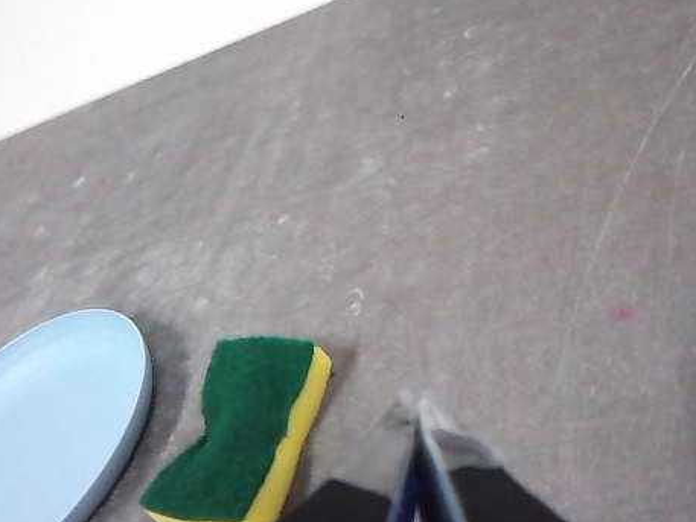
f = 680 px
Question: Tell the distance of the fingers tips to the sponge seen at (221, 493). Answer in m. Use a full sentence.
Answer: The separation between the fingertips and the sponge seen at (221, 493) measures 0.21 meters.

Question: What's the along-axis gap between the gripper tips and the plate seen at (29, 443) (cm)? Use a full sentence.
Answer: Depth-wise, along the approach, the plate seen at (29, 443) lies in front of the fingers by 26 centimeters.

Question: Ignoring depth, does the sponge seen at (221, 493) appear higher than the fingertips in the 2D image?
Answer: No.

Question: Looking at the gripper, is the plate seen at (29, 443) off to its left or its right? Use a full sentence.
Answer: Relative to the gripper, the plate seen at (29, 443) is on the left.

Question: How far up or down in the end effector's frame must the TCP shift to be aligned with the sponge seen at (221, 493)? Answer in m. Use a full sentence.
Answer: The up/down offset of the sponge seen at (221, 493) from the tool axis, in gripper coordinates, is 0.13 meters down.

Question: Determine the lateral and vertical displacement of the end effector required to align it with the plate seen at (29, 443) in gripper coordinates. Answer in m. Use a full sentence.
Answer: Aligning the claw with the plate seen at (29, 443) in the gripper's own frame takes 0.25 meters left and 0.18 meters down.

